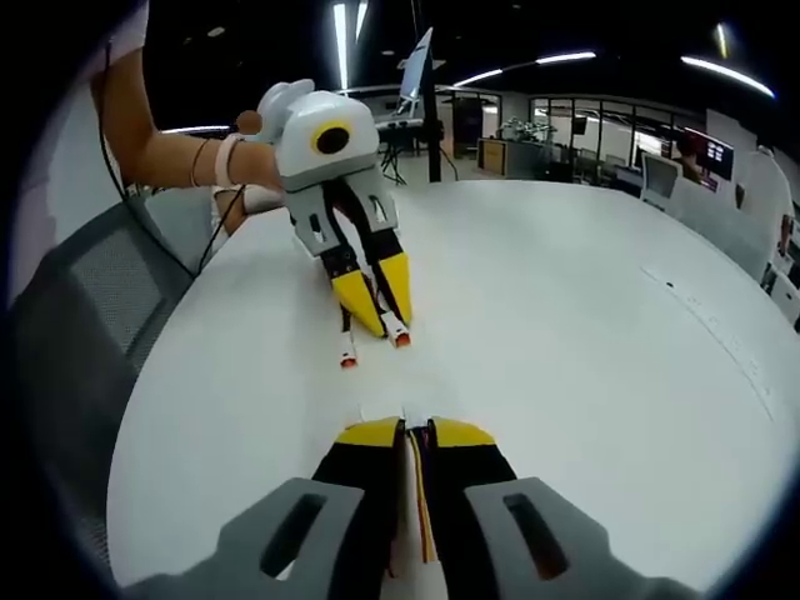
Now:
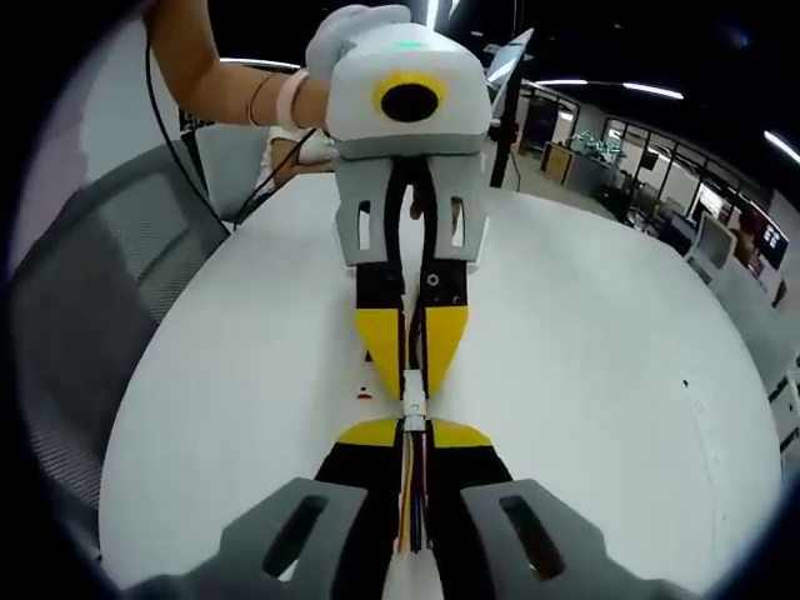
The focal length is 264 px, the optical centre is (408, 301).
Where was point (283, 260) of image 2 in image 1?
[249, 280]
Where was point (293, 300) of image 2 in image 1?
[265, 306]
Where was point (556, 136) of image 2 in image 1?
[486, 131]
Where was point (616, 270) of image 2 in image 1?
[566, 216]
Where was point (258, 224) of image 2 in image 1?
[221, 261]
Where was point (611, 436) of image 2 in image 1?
[613, 339]
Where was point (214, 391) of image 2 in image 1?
[202, 401]
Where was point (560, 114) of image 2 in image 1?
[484, 109]
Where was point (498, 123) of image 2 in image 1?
[420, 122]
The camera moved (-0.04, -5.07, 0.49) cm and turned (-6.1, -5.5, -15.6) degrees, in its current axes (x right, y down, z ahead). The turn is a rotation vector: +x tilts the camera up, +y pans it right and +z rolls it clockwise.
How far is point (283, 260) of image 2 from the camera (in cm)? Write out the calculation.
In image 1: (249, 280)
Lens distortion: too large to triangulate
Depth ≈ 26.1 cm
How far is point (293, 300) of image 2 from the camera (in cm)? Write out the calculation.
In image 1: (265, 306)
Lens distortion: too large to triangulate
Depth ≈ 22.0 cm
